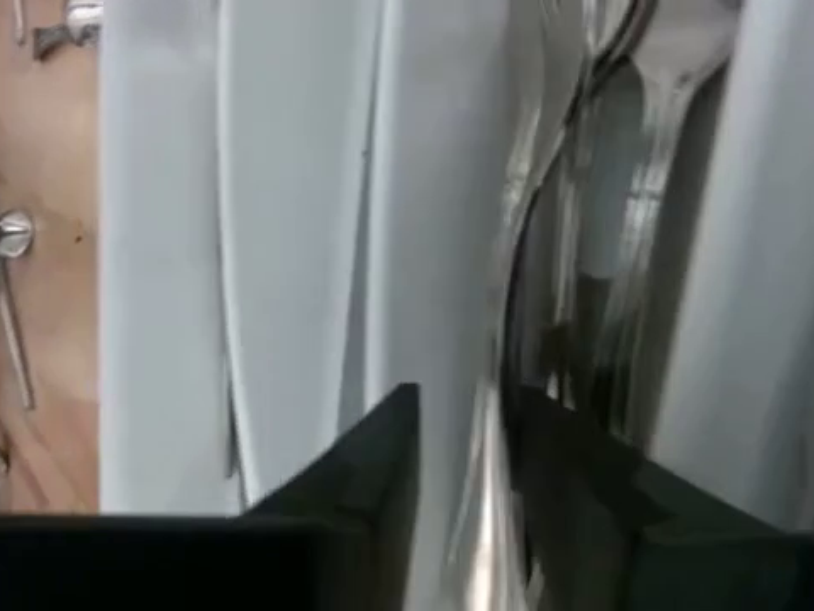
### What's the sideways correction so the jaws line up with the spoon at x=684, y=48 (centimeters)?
Something like 2.7 centimeters right.

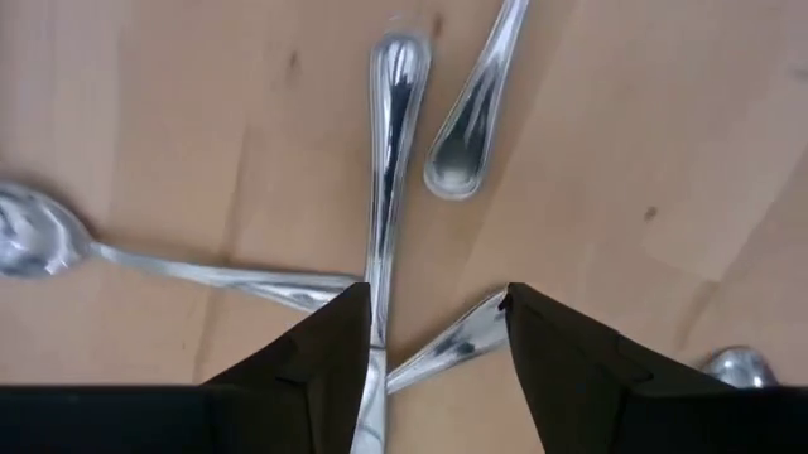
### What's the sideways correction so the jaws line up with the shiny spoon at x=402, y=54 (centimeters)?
Something like 1.2 centimeters left.

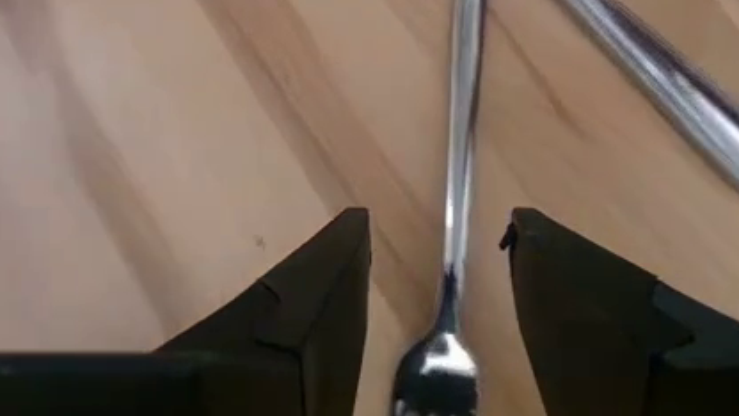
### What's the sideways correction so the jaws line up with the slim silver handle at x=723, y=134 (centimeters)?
Something like 8.7 centimeters right.

